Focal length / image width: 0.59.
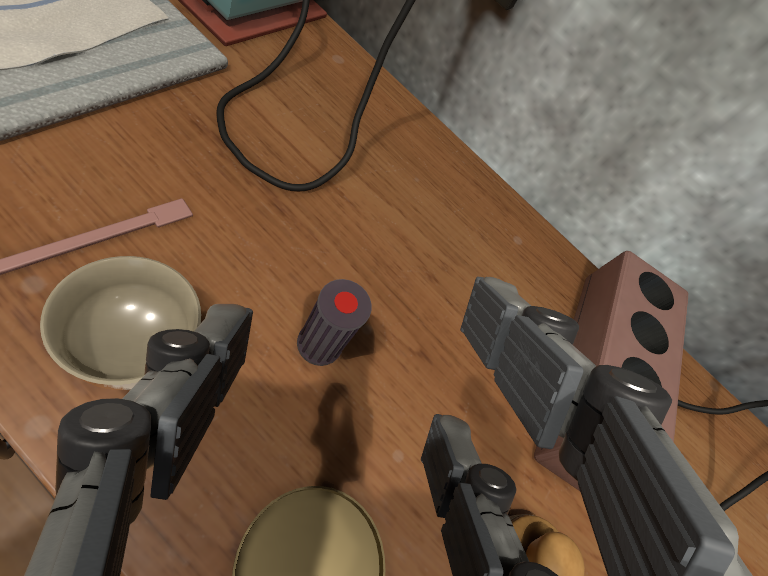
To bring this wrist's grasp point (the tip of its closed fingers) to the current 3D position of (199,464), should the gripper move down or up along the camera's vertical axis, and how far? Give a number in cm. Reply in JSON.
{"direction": "down", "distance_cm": 7.1}

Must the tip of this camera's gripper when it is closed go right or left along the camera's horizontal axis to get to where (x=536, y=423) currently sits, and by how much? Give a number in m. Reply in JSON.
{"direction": "right", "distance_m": 0.044}

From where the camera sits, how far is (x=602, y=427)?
8.5 centimetres

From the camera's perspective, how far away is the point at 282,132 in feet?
1.32

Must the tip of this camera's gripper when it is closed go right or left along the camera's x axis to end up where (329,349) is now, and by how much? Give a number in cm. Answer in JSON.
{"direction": "left", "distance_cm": 2.4}

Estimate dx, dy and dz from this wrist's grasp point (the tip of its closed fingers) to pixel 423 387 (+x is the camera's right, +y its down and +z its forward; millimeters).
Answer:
(39, 43, 190)

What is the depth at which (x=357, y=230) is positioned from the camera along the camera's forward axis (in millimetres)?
380

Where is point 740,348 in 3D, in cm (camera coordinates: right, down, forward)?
(33.2, 5.6, 43.0)

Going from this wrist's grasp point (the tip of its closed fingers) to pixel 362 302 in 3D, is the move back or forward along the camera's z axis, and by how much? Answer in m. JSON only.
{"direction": "forward", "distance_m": 0.128}

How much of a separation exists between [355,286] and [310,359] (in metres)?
0.07

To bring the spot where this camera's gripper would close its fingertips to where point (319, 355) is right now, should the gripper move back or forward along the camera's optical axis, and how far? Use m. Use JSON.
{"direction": "forward", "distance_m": 0.159}

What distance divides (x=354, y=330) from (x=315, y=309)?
1.07 inches

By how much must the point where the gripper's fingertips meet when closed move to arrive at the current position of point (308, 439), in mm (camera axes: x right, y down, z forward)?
(-37, 66, 145)

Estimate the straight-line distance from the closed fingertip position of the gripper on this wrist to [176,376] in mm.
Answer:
54

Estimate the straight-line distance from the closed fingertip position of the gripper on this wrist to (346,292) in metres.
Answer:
0.13

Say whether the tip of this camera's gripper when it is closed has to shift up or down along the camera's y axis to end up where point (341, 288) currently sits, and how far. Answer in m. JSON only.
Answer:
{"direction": "up", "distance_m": 0.028}

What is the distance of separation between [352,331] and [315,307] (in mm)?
27

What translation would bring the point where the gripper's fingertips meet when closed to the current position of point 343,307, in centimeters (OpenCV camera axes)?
(-1.3, -1.8, 12.1)

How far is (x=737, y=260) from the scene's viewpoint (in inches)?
15.40

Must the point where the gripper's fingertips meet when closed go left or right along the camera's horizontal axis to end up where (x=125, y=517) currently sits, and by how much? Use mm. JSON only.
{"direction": "left", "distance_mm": 32}
